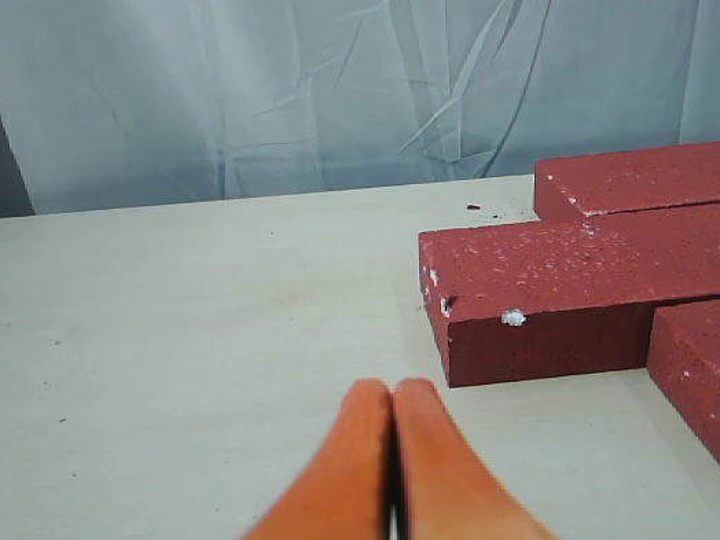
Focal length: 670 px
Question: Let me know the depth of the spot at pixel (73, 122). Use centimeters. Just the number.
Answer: 70.9

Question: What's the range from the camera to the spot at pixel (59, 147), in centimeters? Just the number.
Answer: 72.2

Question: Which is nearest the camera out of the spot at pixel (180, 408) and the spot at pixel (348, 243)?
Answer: spot at pixel (180, 408)

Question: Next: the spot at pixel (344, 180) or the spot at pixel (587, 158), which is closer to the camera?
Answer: spot at pixel (587, 158)

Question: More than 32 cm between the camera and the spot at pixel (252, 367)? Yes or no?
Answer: Yes.

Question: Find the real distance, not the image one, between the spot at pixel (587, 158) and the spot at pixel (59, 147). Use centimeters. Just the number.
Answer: 53.2

